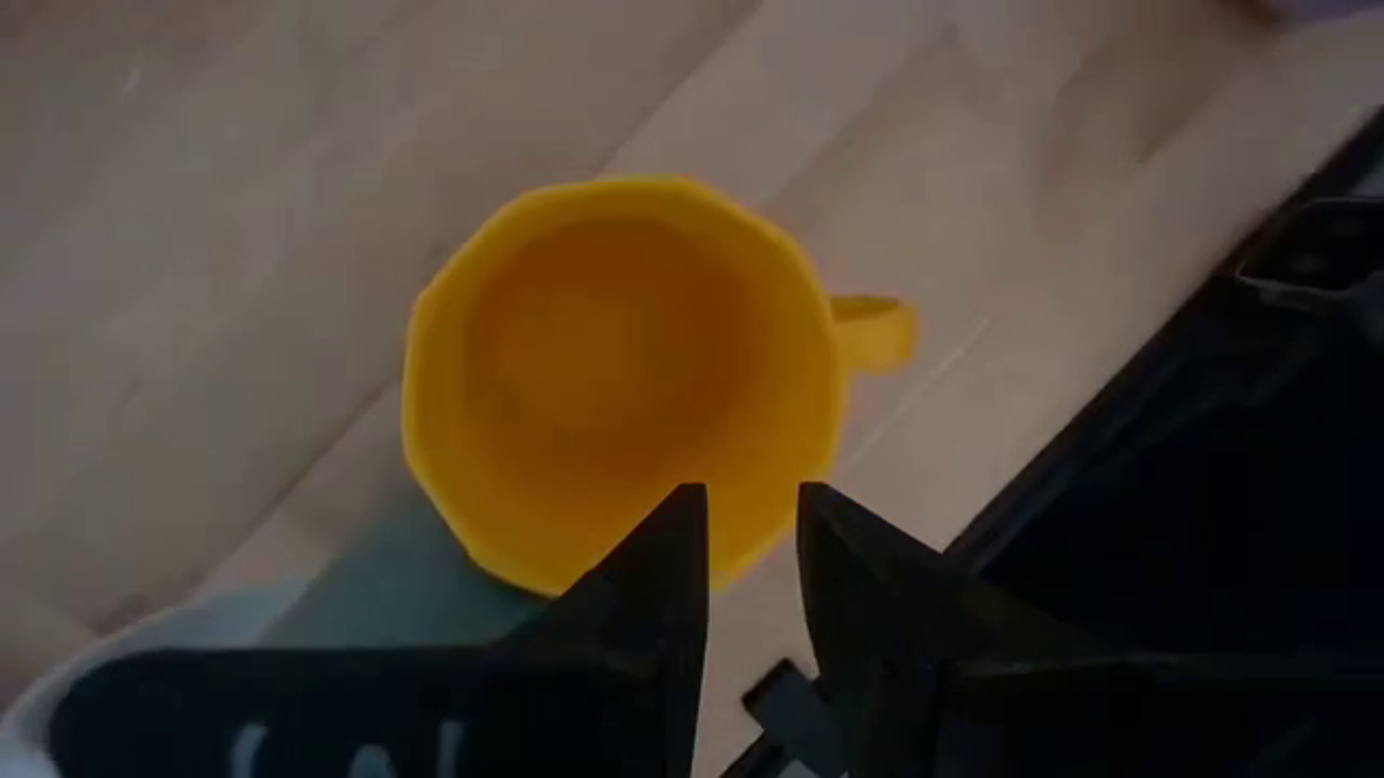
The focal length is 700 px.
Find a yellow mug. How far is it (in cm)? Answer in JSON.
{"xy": [636, 349], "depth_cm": 22.6}
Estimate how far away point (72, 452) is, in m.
0.203
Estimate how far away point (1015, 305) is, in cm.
26.8
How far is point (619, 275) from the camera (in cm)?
21.8
